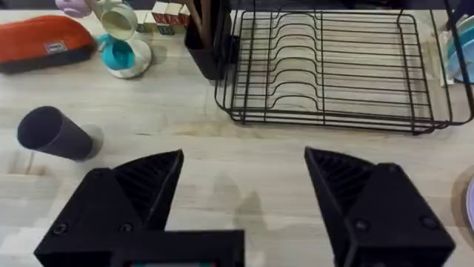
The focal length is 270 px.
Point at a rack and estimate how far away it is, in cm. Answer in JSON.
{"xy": [333, 69], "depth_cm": 55.6}
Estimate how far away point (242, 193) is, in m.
0.477
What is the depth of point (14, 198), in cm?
50.0
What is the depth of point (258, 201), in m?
0.470
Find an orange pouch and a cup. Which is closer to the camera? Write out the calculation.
Orange pouch: at (47, 41), depth ≈ 55.9 cm
Cup: at (119, 19), depth ≈ 47.4 cm
Compare the depths: 47.4 < 55.9
Closer to the camera: cup
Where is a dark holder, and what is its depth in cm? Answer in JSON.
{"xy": [209, 58], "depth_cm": 45.8}
